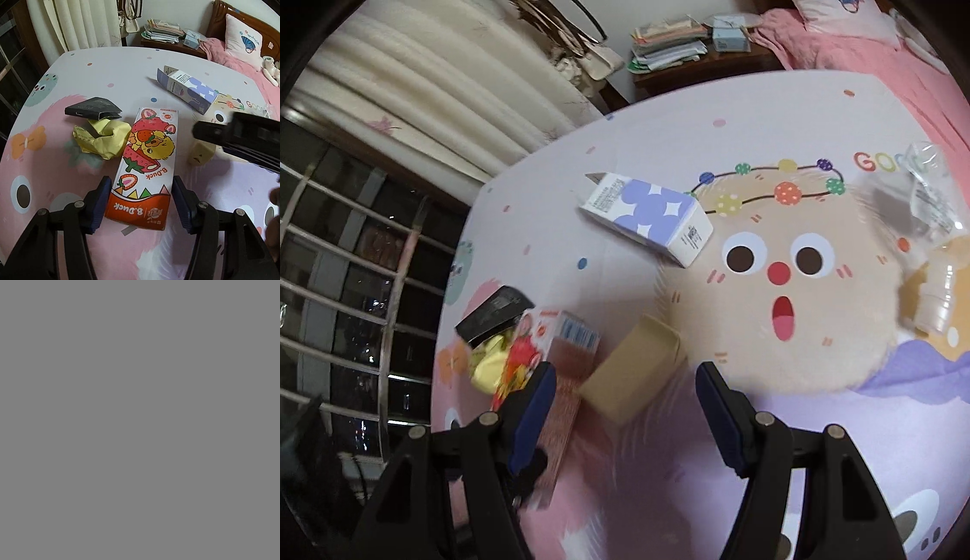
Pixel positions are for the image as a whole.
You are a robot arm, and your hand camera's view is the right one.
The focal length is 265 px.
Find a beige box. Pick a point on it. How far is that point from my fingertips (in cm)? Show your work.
Where the fingertips would meet: at (628, 369), depth ~ 12.9 cm
Beige box: at (636, 370), depth ~ 12.6 cm
Ahead = object depth - fingertip depth = 12.6 - 12.9 = -0.3 cm
Right of the fingertips ~ 0.4 cm
Down from the fingertips ~ 0.0 cm
Total distance = sqrt(ahead**2 + right**2 + down**2) = sqrt((-0.3)**2 + 0.4**2 + 0.0**2) = 0.5 cm
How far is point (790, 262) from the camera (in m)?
0.136
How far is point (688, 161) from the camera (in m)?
0.196
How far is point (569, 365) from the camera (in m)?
0.158
